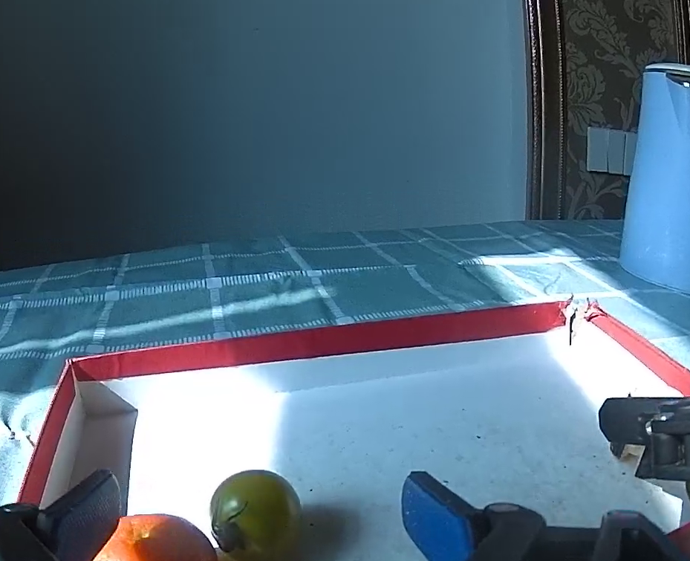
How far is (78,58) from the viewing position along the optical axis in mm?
1048

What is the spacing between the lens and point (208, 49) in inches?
41.89

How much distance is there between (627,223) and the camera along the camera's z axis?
568mm

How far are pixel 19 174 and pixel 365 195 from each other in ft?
2.599

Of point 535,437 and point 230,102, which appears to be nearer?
point 535,437

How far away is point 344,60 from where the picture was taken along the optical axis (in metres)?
1.078

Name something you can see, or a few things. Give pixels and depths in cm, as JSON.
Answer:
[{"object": "blue kettle", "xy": [680, 178], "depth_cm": 48.8}, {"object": "green round fruit", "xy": [255, 519], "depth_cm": 17.3}, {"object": "shallow red-rimmed tray", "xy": [292, 341], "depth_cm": 30.4}]

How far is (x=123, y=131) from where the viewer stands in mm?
1105

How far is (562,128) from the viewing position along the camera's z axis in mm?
1013

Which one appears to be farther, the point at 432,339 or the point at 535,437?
the point at 432,339

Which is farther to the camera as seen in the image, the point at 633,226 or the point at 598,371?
the point at 633,226

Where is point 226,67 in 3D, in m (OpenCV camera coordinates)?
(-0.232, -0.449, 1.076)

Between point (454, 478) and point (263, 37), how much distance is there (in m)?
1.036

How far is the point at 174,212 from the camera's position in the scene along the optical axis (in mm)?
1164

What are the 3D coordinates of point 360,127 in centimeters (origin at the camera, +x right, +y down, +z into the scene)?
(3.8, -31.7, 112.0)

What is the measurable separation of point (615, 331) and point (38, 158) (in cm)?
120.8

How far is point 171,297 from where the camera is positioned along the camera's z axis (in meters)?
0.456

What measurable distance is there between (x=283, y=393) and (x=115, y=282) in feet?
0.929
